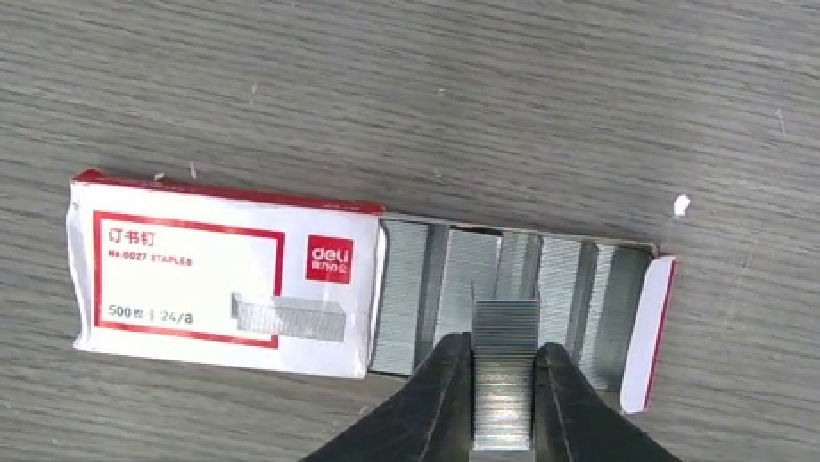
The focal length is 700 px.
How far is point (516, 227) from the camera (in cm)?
16.5
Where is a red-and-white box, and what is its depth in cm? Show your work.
Pixel: (188, 273)
Edges: (71, 258), (377, 294)
Apparent span = sqrt((377 - 71)^2 + (294 - 258)^2) = 308 px
Actual span ≈ 6.8 cm
Depth = focal length * actual span / apparent span = 700 * 6.8 / 308 = 15.5 cm
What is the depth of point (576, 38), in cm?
15.7
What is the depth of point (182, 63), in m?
0.157
